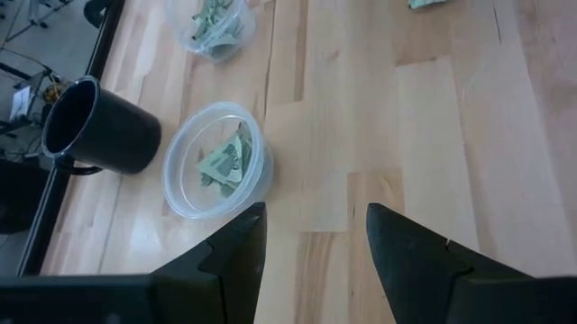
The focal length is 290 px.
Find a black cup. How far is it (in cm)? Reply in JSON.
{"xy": [101, 131], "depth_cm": 31.0}
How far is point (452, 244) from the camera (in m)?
0.073
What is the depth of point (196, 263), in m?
0.063
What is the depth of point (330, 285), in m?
0.222
